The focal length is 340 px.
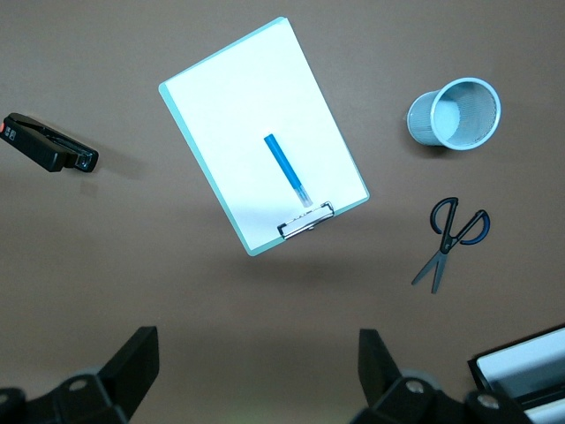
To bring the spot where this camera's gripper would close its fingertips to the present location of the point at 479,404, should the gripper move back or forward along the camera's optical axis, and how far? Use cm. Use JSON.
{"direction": "back", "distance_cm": 6.8}

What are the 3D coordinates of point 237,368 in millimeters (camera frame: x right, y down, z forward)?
(-84, 279, 611)

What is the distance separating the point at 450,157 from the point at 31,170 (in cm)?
68.0

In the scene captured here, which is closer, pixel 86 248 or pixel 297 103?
pixel 297 103

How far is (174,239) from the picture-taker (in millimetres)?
572

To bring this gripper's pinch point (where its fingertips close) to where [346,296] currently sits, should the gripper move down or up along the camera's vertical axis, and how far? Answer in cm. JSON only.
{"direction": "down", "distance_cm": 8.1}

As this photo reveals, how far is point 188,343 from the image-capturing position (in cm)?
60.5

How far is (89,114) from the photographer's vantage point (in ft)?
1.770

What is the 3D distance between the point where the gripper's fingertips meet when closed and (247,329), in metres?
0.460

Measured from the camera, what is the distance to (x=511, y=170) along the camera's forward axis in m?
0.537

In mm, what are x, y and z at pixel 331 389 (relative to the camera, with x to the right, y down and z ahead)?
(84, 317, 613)

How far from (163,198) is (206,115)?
152 mm

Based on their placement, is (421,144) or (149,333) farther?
(421,144)

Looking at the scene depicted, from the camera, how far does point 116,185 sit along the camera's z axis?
0.559m

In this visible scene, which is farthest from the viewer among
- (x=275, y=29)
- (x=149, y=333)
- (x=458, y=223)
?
(x=458, y=223)

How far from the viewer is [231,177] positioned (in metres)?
0.550

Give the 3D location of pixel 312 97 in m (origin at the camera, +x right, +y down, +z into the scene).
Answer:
(0.042, -0.178, 0.524)

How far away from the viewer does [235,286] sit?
1.915ft

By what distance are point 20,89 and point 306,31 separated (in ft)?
1.502

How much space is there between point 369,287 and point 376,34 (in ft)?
1.307

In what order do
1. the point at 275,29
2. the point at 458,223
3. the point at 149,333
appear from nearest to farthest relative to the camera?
the point at 149,333 < the point at 275,29 < the point at 458,223

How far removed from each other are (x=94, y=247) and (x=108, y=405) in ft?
1.817

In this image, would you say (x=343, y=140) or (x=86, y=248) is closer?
(x=343, y=140)

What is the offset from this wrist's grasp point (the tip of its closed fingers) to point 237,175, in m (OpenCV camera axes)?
(-0.065, -0.121, 0.385)

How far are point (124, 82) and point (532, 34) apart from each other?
0.621 m

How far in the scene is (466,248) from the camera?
1.839 feet

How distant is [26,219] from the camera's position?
57.2 centimetres
